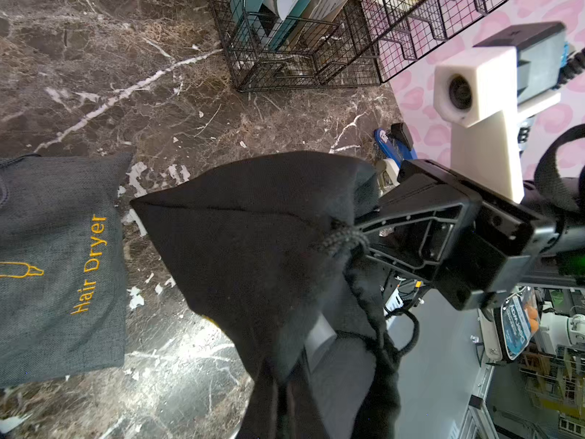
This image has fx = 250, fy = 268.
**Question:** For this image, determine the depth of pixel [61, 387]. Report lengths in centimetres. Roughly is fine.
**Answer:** Approx. 22 cm

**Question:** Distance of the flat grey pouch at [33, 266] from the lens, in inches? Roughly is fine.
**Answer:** Approx. 7 in

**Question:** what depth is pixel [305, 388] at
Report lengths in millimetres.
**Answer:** Approx. 71 mm

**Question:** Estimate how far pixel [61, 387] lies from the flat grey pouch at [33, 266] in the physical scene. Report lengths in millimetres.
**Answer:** Approx. 124 mm

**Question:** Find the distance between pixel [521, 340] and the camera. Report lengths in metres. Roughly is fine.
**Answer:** Approx. 0.79 m

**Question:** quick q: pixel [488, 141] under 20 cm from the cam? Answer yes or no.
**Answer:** Yes

